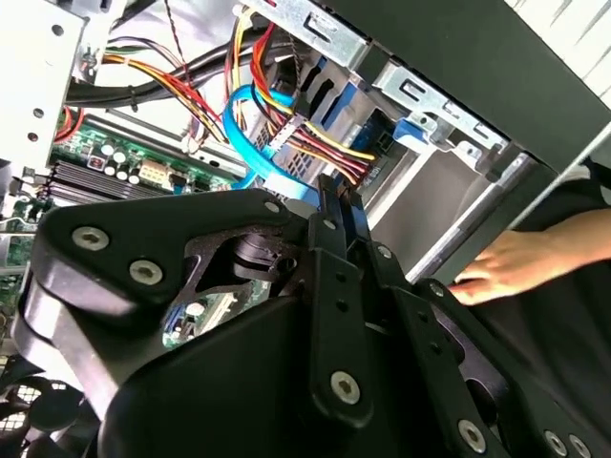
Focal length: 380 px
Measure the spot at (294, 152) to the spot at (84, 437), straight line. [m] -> I'd say 0.308 metres.
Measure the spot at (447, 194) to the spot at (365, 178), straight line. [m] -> I'd say 0.088 metres.
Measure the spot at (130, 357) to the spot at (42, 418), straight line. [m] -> I'd say 0.337 metres.
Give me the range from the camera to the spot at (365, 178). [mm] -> Looks like 183 millimetres.
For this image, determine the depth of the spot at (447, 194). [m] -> The camera is 0.244 metres from the spot at (447, 194).
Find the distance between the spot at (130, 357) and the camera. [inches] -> Roughly 2.7 inches.
